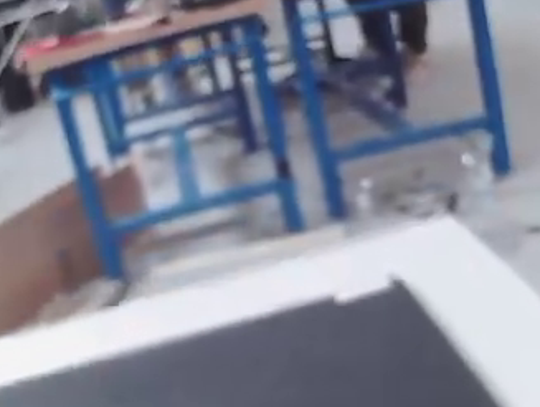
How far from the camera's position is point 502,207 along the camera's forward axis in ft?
10.386

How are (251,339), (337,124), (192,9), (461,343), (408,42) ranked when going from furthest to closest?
1. (408,42)
2. (337,124)
3. (192,9)
4. (251,339)
5. (461,343)

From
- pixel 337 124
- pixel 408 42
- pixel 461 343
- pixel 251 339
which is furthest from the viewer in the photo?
pixel 408 42

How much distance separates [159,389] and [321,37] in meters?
4.823

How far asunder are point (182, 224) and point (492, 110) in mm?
1231

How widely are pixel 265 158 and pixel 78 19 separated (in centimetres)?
127.8

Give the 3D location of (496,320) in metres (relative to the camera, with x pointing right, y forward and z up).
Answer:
(0.229, 0.895, -0.116)

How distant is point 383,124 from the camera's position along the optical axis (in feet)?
12.497

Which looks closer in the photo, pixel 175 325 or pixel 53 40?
pixel 175 325

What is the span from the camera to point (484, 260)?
103.2 centimetres

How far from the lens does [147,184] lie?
3767 millimetres

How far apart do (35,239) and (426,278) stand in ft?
7.149

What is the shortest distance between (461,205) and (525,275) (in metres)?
0.609

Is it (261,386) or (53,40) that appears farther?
(53,40)

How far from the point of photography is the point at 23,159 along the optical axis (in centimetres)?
518.8

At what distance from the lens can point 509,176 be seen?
3.446 metres

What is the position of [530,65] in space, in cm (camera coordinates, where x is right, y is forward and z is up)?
(151.8, 509.7, 82.8)

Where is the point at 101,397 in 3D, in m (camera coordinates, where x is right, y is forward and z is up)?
(-0.176, 0.920, -0.200)

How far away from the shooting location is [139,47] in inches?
114.14

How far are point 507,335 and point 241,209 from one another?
8.345ft

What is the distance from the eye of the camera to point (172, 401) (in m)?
0.884

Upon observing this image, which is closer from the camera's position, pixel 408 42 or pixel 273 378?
pixel 273 378

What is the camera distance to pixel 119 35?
282.1 centimetres
